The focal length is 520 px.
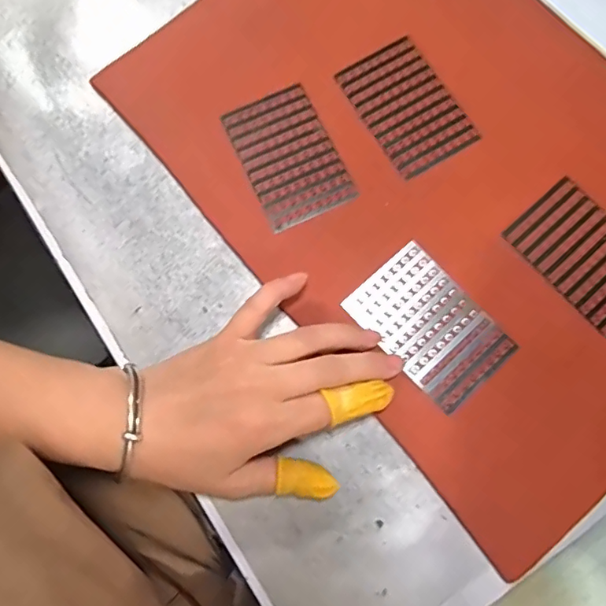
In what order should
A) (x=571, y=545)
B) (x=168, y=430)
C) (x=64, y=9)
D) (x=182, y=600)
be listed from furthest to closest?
(x=64, y=9), (x=182, y=600), (x=571, y=545), (x=168, y=430)

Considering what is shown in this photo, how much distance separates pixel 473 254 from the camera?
299mm

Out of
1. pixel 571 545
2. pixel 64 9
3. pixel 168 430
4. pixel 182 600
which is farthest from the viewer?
pixel 64 9

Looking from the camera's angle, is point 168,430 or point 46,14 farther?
point 46,14

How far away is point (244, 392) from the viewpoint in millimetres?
249

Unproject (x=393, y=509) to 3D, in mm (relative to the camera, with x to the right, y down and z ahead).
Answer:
(49, 112, 282)

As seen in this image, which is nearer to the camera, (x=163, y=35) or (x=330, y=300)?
(x=330, y=300)

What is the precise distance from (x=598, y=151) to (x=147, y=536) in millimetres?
379

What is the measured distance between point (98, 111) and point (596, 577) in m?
0.400

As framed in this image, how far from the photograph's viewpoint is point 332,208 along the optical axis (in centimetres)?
30.9

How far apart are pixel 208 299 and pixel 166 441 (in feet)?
0.296

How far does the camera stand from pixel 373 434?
291mm

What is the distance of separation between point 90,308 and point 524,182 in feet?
0.890

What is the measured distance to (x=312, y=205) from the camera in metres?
0.310

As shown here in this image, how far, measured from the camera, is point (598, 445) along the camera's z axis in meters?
0.281

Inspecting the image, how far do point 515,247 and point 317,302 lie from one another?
0.388ft

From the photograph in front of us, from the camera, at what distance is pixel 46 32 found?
342 millimetres

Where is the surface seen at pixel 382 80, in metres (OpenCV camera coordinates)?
(0.050, -0.141, 0.325)

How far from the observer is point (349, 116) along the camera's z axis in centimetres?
32.0

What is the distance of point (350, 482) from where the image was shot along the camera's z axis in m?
0.286

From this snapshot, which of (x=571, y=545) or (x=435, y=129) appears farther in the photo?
(x=435, y=129)

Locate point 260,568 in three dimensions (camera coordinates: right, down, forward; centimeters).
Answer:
(-2.2, 14.0, 27.5)

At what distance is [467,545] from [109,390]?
8.07 inches
